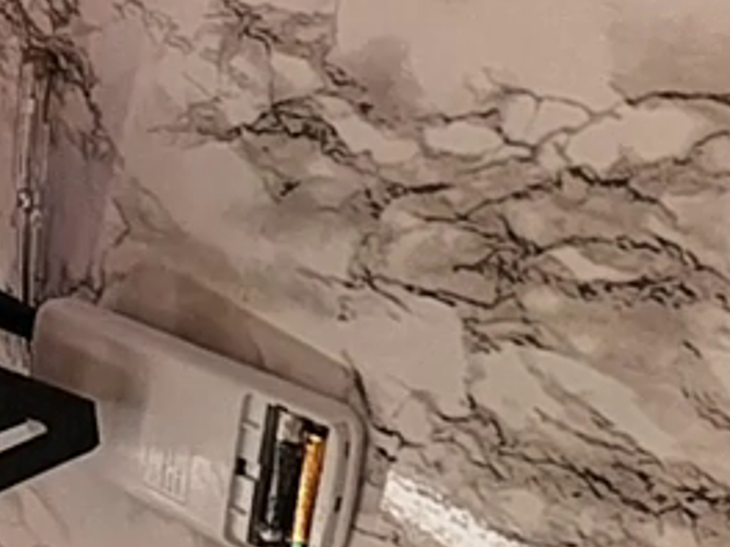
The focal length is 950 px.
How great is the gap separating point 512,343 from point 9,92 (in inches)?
10.83

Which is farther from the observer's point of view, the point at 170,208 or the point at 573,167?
the point at 170,208

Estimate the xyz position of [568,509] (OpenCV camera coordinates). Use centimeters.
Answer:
(5.0, 5.8, 22.6)

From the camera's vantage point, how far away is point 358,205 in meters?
0.268

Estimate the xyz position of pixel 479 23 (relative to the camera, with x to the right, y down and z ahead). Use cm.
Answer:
(2.9, -6.5, 24.2)

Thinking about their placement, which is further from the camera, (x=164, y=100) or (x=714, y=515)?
(x=164, y=100)

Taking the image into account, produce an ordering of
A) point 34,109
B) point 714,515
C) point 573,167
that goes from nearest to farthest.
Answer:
point 714,515 < point 573,167 < point 34,109

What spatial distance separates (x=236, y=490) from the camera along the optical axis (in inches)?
11.01

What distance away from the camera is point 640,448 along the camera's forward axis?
21.3 centimetres

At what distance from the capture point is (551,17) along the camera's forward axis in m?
0.228

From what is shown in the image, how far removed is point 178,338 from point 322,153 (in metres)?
0.088

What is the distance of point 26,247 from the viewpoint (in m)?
0.390

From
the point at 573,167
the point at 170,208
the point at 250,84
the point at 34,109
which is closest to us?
the point at 573,167

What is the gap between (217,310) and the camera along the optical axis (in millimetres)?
308

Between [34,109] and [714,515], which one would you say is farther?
[34,109]

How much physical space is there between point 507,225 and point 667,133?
0.048m

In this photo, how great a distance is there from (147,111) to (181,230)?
47 mm

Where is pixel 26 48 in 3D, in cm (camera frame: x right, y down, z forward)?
(-14.8, -9.9, 39.3)

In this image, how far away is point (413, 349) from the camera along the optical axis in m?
0.257

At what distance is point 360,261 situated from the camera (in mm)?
269

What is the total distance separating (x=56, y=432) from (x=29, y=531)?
0.152 meters

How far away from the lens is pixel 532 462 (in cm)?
23.2

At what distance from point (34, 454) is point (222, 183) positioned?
10.4 cm
